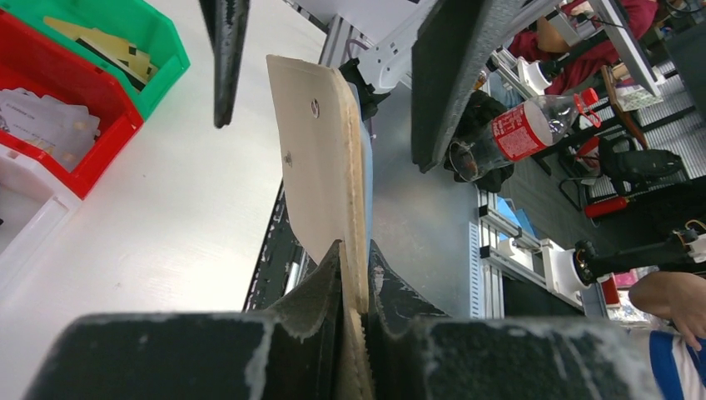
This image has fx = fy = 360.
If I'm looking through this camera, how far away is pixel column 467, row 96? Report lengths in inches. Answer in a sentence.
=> From the lens, pixel column 467, row 96 is about 5.0 in away.
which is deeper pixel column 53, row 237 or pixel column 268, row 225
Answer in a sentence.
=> Between pixel column 53, row 237 and pixel column 268, row 225, the more distant from the lens is pixel column 268, row 225.
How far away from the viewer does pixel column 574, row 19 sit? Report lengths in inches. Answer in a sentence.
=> The camera's distance to pixel column 574, row 19 comes out to 35.9 in.
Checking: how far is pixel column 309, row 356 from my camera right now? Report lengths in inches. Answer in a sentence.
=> The camera depth at pixel column 309, row 356 is 1.9 in.
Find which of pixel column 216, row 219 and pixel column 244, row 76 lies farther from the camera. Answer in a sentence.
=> Out of pixel column 216, row 219 and pixel column 244, row 76, the one further from the camera is pixel column 244, row 76.
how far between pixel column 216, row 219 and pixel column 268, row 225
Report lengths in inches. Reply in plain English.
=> Straight-line distance, pixel column 216, row 219 to pixel column 268, row 225: 3.0 in.
